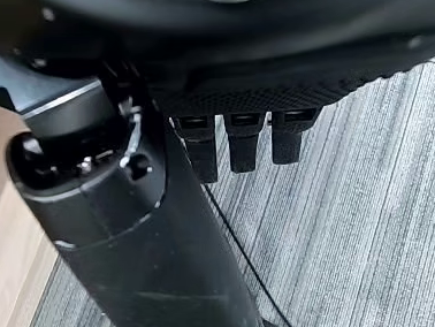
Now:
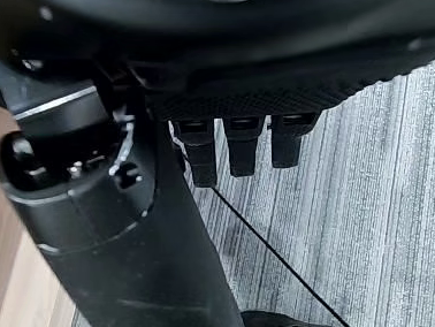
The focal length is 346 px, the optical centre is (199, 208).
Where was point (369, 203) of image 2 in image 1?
[358, 219]
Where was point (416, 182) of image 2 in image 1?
[405, 205]
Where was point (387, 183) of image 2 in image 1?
[378, 202]
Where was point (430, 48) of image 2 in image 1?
on the gripper
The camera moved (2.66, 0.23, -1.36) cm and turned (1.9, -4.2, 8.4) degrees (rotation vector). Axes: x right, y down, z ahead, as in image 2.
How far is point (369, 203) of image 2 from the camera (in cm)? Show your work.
Same point in image 1: (358, 219)
Lens distortion: small
With the camera's turn undone = (358, 219) rotated by (-1.9, 4.2, -8.4) degrees = (391, 205)
Disparity in x = 391 - 369 = 22 px
Pixels from centre = 391 - 199 = 192 px
Depth = (focal length * move right - pixels from centre * move ahead) / disparity = (346 * 2.66 - 192 * (-1.36)) / 22 = (920.36 - (-261.12)) / 22 = 1181.48 / 22 = 53.7 cm
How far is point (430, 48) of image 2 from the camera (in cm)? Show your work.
Same point in image 1: it moves with the camera, so can't triangulate
Depth ~ 5.2 cm
